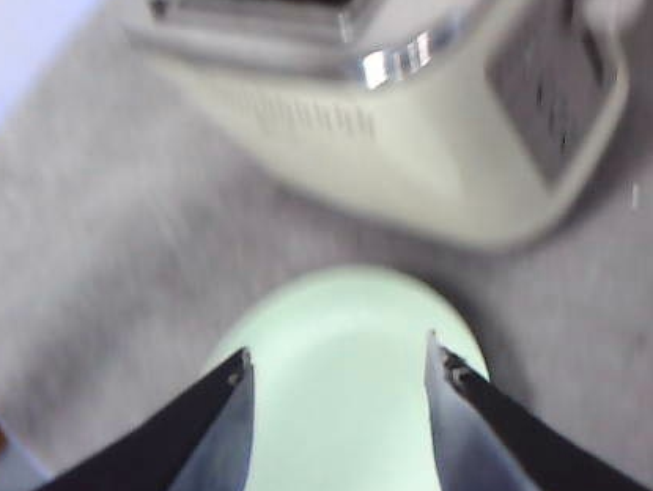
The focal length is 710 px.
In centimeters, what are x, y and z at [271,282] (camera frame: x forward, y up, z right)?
(50.9, -2.6, -3.9)

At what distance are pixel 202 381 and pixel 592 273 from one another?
1.050 ft

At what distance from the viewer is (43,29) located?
146.4 centimetres

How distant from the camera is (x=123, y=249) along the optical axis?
24.17 inches

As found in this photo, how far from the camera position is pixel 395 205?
0.426 meters

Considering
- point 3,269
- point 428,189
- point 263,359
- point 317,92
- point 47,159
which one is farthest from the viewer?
point 47,159

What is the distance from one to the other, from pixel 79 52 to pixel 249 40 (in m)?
0.573

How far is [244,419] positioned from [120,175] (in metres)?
0.591

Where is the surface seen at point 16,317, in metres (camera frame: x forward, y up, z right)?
(0.646, -0.064, -0.277)

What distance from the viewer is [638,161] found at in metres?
0.403

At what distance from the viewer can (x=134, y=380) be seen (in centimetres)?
53.1

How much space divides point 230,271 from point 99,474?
0.452m

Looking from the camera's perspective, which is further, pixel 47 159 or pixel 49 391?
pixel 47 159

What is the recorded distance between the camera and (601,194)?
0.406 metres

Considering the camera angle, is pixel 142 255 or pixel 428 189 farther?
pixel 142 255

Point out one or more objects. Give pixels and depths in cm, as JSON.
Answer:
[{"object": "plate", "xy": [342, 310], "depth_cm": 45.8}]

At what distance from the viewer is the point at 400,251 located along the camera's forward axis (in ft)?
1.521

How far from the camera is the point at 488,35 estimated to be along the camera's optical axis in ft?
0.967
